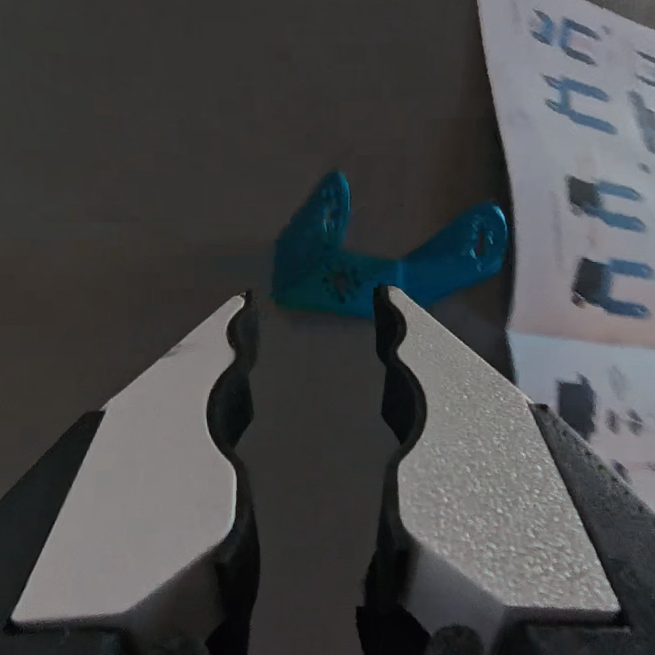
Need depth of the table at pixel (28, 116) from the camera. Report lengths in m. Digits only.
0.184

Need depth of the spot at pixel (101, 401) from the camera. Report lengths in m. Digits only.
0.171

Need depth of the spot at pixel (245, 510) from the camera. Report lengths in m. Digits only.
0.076

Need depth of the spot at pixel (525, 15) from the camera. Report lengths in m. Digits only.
0.300

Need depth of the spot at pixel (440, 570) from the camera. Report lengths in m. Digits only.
0.067

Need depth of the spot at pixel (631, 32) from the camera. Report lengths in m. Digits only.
0.336

